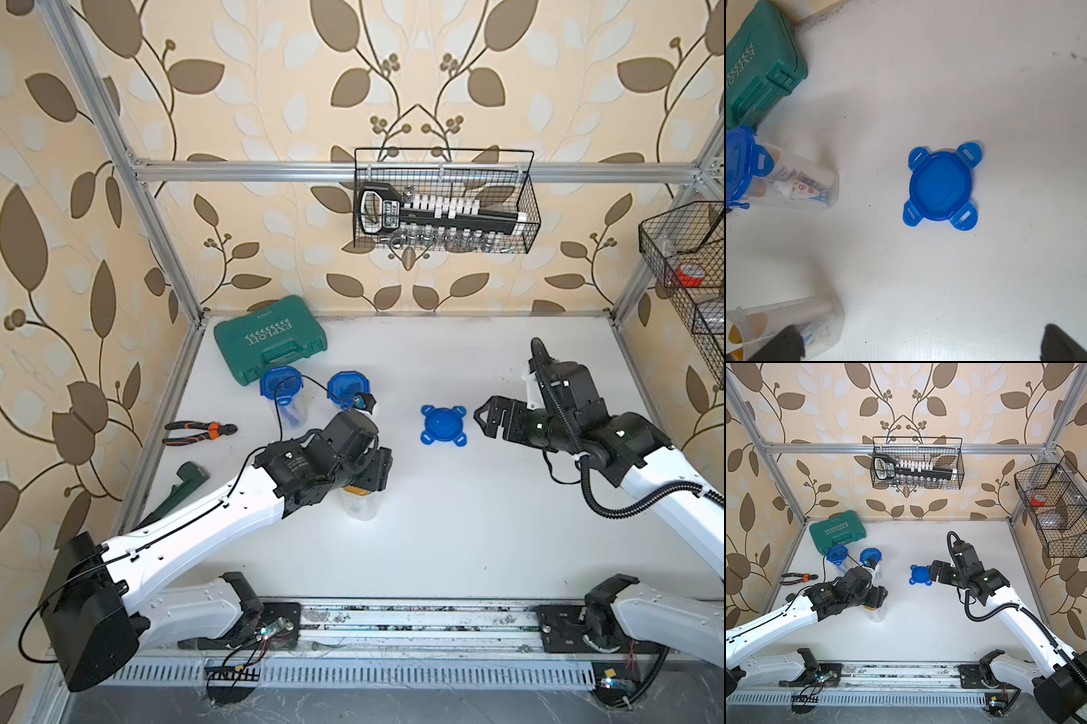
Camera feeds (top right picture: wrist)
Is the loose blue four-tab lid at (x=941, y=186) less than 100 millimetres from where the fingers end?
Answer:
No.
